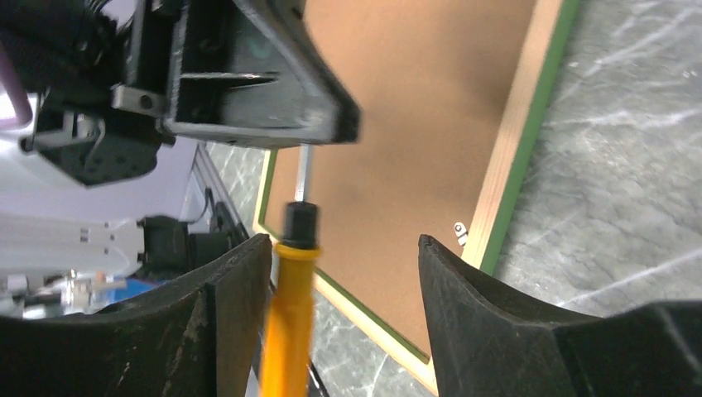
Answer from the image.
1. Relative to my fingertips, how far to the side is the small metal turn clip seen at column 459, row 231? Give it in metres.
0.077 metres to the right
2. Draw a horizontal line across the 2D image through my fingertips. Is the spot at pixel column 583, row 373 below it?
Yes
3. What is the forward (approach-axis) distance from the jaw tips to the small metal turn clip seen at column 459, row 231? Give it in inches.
2.5 inches
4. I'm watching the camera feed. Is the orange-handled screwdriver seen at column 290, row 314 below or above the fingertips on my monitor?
Below
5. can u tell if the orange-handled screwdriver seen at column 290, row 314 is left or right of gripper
Left
